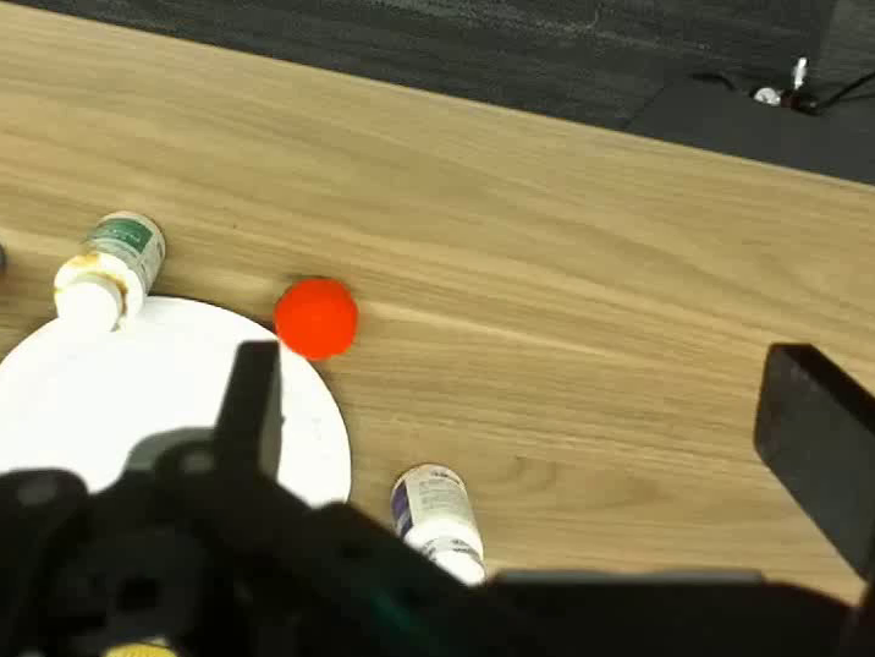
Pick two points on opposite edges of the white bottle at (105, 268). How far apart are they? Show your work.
Actual span: about 3.7 cm
Opposite edges: (76, 255), (149, 288)
Apparent span = sqrt((149 - 76)^2 + (288 - 255)^2) = 80 px
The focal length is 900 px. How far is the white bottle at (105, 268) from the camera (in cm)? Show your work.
Depth = focal length * actual span / apparent span = 900 * 3.7 / 80 = 41.6 cm
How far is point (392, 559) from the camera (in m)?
0.09
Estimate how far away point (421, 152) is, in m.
0.49
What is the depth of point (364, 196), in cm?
50.0
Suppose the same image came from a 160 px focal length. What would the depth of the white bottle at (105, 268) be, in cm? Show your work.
Depth = focal length * actual span / apparent span = 160 * 3.7 / 80 = 7.4 cm
